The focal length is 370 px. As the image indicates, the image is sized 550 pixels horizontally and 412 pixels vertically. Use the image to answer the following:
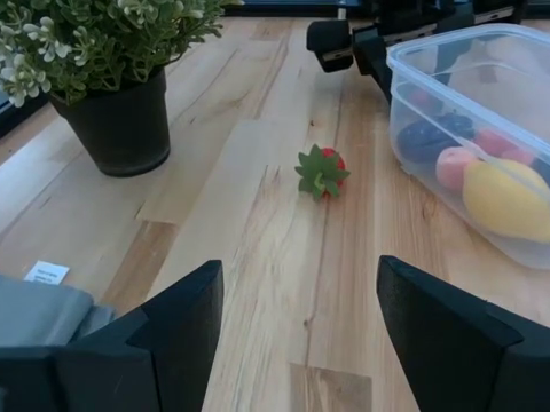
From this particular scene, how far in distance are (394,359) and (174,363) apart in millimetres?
152

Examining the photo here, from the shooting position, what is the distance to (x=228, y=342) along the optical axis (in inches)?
7.73

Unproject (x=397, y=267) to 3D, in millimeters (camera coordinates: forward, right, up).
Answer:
(98, 32, -16)

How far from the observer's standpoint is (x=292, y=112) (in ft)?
1.23

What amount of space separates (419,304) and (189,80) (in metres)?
0.42

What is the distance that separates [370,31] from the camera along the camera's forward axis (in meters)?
0.35

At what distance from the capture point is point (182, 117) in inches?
14.77

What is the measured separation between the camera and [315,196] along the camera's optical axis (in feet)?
0.91

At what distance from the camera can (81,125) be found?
26.1 centimetres

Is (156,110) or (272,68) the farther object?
(272,68)

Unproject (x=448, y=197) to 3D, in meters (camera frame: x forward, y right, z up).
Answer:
(0.256, 0.118, 0.006)

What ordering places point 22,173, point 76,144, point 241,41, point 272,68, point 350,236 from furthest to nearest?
point 241,41
point 272,68
point 76,144
point 22,173
point 350,236

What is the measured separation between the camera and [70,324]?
0.600ft

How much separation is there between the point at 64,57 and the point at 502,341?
213 mm

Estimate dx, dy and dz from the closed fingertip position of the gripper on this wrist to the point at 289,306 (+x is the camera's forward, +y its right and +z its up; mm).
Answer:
(102, 1, -37)

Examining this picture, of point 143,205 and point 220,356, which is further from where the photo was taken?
point 143,205

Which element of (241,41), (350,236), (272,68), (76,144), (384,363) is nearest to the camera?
(384,363)

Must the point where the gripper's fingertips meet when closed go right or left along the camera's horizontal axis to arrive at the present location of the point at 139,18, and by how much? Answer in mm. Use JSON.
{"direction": "left", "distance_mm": 73}

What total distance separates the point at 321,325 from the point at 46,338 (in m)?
0.14

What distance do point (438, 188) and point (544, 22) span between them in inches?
17.83

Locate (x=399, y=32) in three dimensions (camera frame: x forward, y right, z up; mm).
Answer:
(353, 117, 164)

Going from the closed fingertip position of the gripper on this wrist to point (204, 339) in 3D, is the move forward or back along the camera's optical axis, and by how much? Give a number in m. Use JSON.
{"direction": "back", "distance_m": 0.025}

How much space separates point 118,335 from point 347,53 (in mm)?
371

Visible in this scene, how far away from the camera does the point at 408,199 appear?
0.27 m

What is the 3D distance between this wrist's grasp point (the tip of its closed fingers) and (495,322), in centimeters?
5.4

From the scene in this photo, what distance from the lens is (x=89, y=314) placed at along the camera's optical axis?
195 mm

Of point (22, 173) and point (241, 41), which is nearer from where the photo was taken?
point (22, 173)
